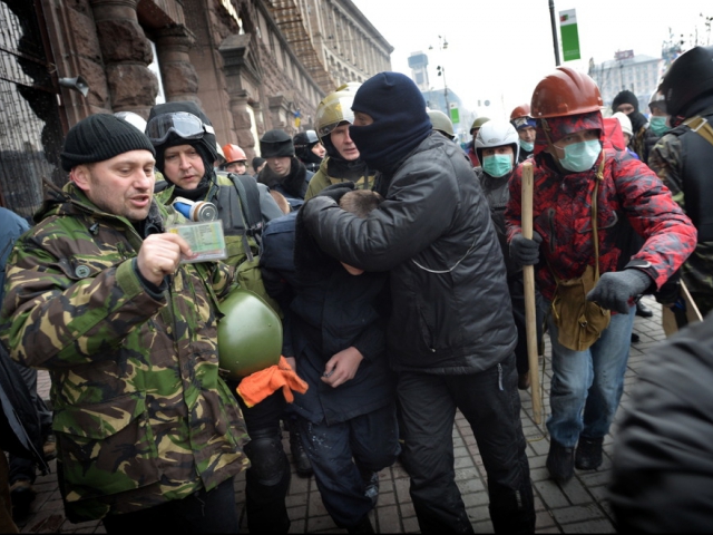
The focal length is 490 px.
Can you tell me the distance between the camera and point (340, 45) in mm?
52171

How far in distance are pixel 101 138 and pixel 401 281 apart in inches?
47.6

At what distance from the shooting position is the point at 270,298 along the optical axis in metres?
2.52

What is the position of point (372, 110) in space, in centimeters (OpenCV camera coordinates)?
(7, -64, 201)

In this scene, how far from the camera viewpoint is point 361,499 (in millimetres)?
2447

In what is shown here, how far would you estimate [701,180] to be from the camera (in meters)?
2.38

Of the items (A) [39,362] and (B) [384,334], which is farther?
(B) [384,334]

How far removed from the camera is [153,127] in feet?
8.65

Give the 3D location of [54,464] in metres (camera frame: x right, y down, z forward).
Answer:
(-2.38, 1.55, 3.95)

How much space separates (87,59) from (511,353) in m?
6.24

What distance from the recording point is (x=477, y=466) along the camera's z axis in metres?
3.19

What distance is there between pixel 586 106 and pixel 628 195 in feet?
1.65

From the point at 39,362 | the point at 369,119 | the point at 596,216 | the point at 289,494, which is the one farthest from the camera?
the point at 289,494

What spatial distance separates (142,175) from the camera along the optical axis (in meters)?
1.78

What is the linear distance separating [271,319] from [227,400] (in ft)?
1.27

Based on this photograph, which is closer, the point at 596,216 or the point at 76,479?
the point at 76,479

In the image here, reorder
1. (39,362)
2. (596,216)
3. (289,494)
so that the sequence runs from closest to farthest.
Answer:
(39,362) < (596,216) < (289,494)

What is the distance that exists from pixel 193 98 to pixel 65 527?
7.50m

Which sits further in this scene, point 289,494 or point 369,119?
point 289,494

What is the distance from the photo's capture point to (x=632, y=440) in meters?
0.67

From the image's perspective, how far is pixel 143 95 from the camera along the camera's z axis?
6484 mm

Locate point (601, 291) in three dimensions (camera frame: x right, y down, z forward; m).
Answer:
(0.97, 0.10, 1.95)

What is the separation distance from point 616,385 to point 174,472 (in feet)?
7.79
